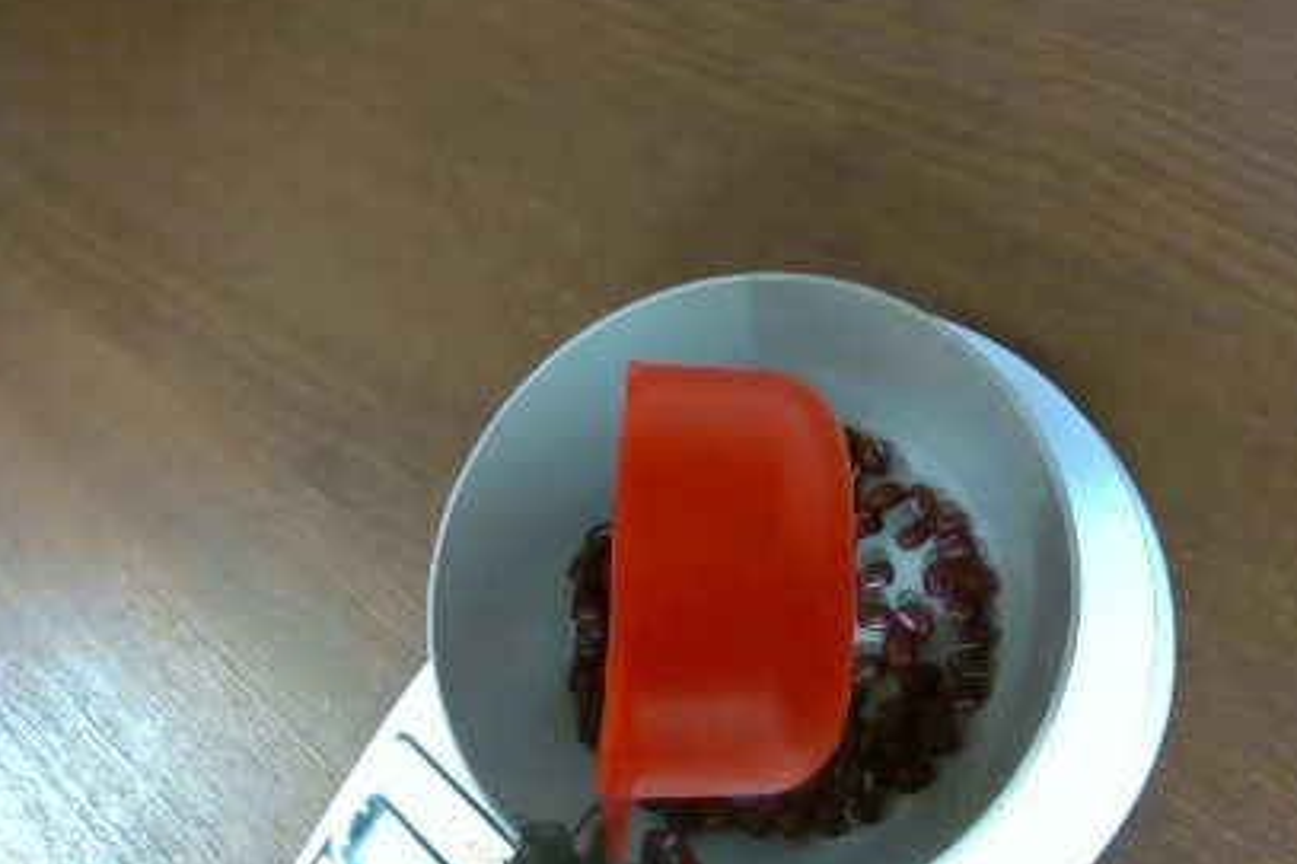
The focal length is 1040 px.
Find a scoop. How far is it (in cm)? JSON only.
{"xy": [734, 546], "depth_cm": 10.1}
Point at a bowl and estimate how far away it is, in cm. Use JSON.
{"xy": [817, 326], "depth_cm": 20.3}
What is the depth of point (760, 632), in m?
0.100
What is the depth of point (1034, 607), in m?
0.190
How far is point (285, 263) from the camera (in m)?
0.372
